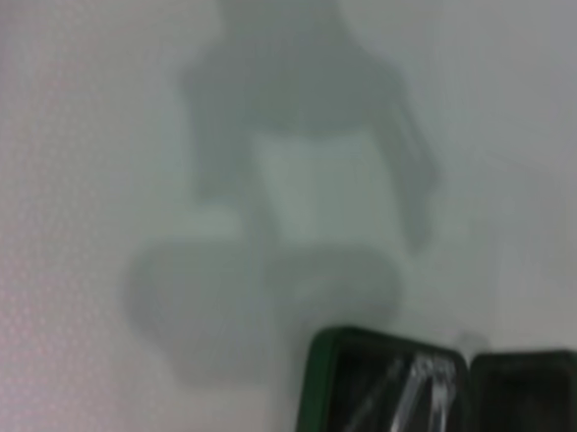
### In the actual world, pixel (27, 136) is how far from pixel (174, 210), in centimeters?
approx. 5.2cm

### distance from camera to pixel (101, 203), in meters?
approx. 0.202m

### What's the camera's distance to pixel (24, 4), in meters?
approx. 0.199m

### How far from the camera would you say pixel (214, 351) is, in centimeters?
approx. 21.4cm

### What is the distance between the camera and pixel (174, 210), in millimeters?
approx. 213mm

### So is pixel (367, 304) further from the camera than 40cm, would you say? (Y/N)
N

